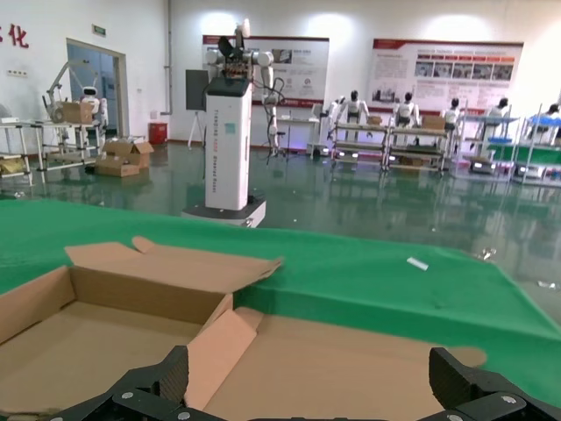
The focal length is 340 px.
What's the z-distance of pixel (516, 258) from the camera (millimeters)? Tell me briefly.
The estimated depth of pixel (516, 258) from the camera is 2734 millimeters.
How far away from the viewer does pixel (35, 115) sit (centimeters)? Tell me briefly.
The distance between the lens and pixel (35, 115) is 475.2 centimeters.
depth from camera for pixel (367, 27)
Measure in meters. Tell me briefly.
Pixel (367, 27) sits 5.948 meters from the camera.
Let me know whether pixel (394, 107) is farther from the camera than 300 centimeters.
Yes.
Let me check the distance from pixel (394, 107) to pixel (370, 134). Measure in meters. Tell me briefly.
The 3D distance between pixel (394, 107) and pixel (370, 134) comes to 0.708 meters.
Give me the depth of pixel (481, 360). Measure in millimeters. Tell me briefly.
The range from the camera to pixel (481, 360) is 409 millimeters.
